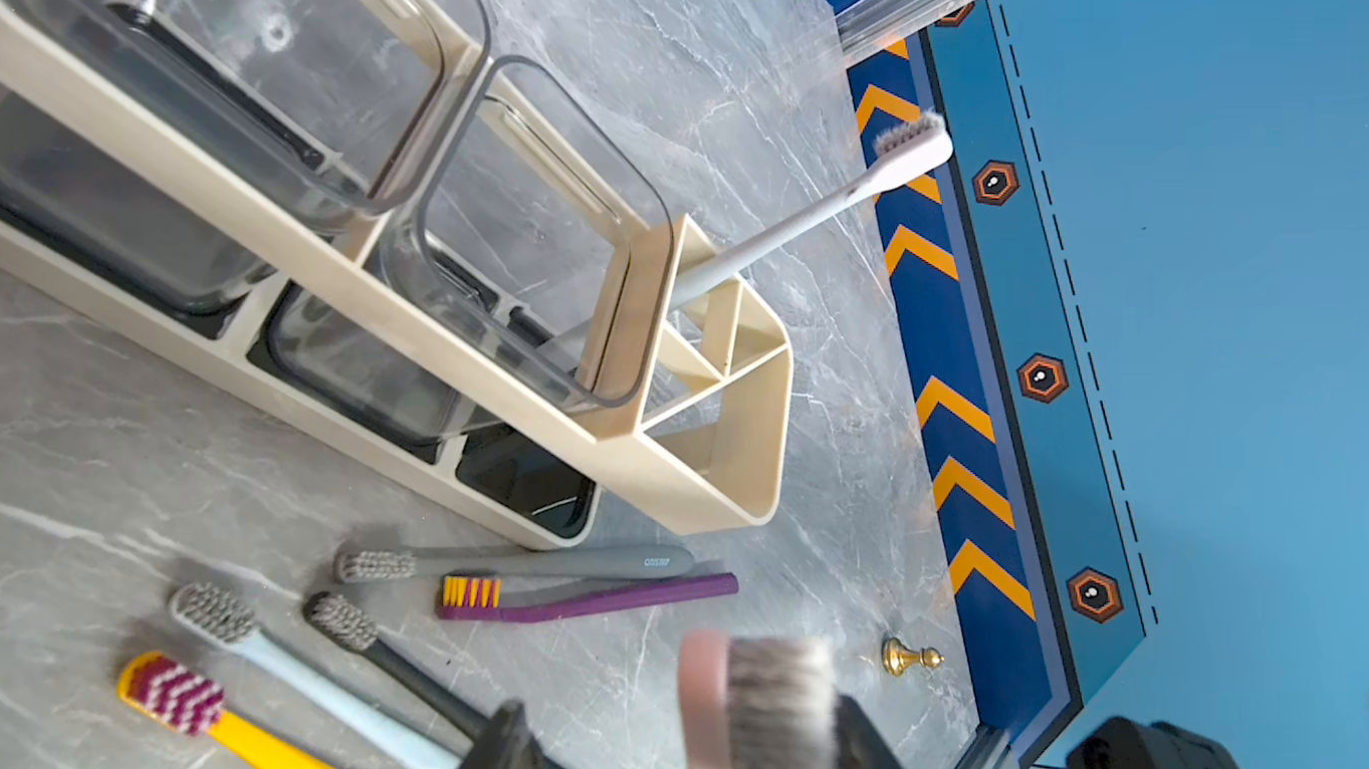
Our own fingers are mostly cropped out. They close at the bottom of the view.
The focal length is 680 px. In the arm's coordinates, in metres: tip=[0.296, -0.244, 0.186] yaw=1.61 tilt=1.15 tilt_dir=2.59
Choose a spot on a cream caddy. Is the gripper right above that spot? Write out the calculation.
Cream caddy: pixel (324, 251)
Going straight down, the gripper lands at: (218, 694)
Offset right in the picture: about -0.034 m, after correcting for the viewing angle (in raw pixels, the point is right of the landing spot)
Offset up in the picture: about 0.084 m
Picture right, in the arm's axes = (cos(yaw), sin(yaw)) = (cos(1.61), sin(1.61)) = (-0.039, 0.999)
Picture up, in the arm's axes = (-sin(yaw), cos(yaw)) = (-0.999, -0.039)
Move = offset right * picture right + offset up * picture up = -0.034 * (-0.039, 0.999) + 0.084 * (-0.999, -0.039) = (-0.083, -0.037) m
Target = tip + move = (0.296, -0.244) + (-0.083, -0.037) = (0.213, -0.281) m
Distance to move = sqrt((-0.083)^2 + (-0.037)^2) = 0.091 m
Lined up (within 0.02 m)? 0.091 >= 0.02, so no
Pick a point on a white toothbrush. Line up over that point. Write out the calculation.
White toothbrush: pixel (805, 221)
Going straight down, the gripper lands at: (218, 694)
Offset right in the picture: about 0.088 m
Offset up in the picture: about 0.132 m
Picture right, in the arm's axes = (cos(yaw), sin(yaw)) = (cos(1.61), sin(1.61)) = (-0.039, 0.999)
Picture up, in the arm's axes = (-sin(yaw), cos(yaw)) = (-0.999, -0.039)
Move = offset right * picture right + offset up * picture up = 0.088 * (-0.039, 0.999) + 0.132 * (-0.999, -0.039) = (-0.135, 0.083) m
Target = tip + move = (0.296, -0.244) + (-0.135, 0.083) = (0.161, -0.161) m
Distance to move = sqrt((-0.135)^2 + 0.083^2) = 0.158 m
Already lined up (within 0.02 m)? 0.158 >= 0.02, so no
